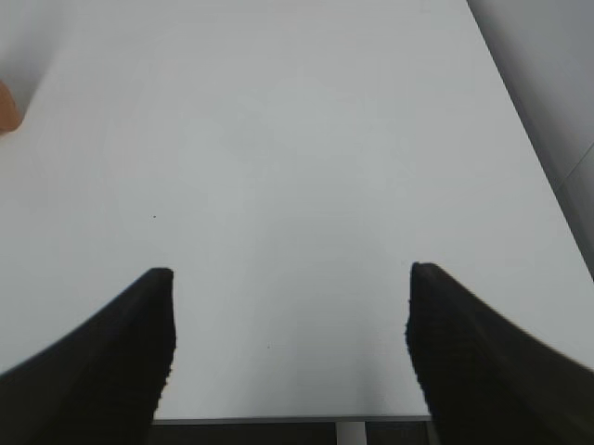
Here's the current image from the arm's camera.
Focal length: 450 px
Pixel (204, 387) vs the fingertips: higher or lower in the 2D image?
Pixel (204, 387) is lower in the 2D image.

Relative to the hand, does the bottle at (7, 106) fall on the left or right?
From what I can see, left.

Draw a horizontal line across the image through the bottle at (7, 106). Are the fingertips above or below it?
In the image, the fingertips are below the bottle at (7, 106).

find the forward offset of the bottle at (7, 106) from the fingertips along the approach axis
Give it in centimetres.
34.7 centimetres in the pointing direction.

